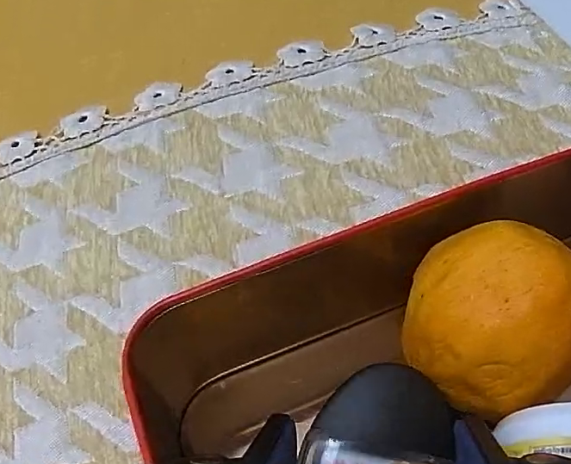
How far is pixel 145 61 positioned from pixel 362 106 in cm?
11.4

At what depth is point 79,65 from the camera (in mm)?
319

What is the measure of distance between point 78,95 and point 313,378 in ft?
0.633

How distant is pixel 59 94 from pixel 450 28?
19.7 cm

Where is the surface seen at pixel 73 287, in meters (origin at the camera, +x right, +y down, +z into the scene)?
(-0.082, 0.020, 0.239)

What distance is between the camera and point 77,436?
204 mm

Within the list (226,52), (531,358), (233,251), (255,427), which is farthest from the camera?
(226,52)

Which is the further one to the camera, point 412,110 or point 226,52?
point 226,52

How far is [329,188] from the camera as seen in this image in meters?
0.250

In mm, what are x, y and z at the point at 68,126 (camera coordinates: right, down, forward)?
(-103, -50, 290)

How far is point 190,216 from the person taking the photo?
0.825 ft

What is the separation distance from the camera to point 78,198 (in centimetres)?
26.6

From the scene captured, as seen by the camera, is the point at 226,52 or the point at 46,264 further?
the point at 226,52

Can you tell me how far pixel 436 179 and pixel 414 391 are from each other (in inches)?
4.55

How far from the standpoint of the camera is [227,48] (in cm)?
31.0

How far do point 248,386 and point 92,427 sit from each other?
2.30 inches

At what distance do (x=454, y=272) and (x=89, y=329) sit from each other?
13.7 centimetres

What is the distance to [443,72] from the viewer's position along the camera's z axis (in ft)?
0.925

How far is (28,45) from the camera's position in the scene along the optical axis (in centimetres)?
33.9

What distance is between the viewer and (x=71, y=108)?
0.981 ft

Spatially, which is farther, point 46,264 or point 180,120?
point 180,120

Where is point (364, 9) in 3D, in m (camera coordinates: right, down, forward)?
(0.038, -0.115, 0.317)

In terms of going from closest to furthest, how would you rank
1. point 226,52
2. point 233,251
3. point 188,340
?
point 188,340, point 233,251, point 226,52
